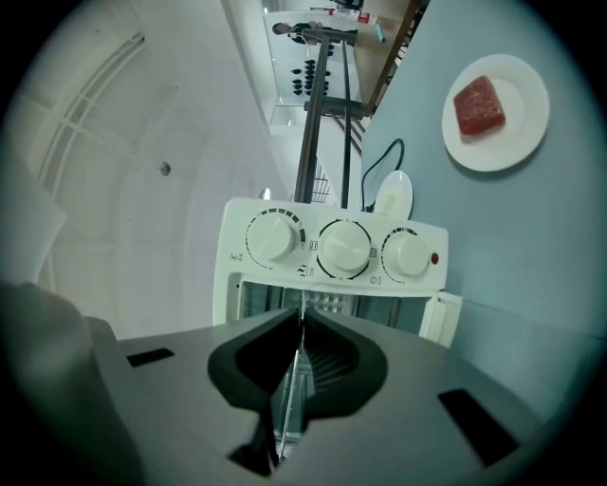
From the lens, the three-knob panel @ (333, 247) is about 11.8 centimeters away.
Of the point at (324, 307) and the point at (255, 220), the more remote from the camera is the point at (324, 307).
From the lens, the point at (396, 184) is about 26.1 centimeters away.
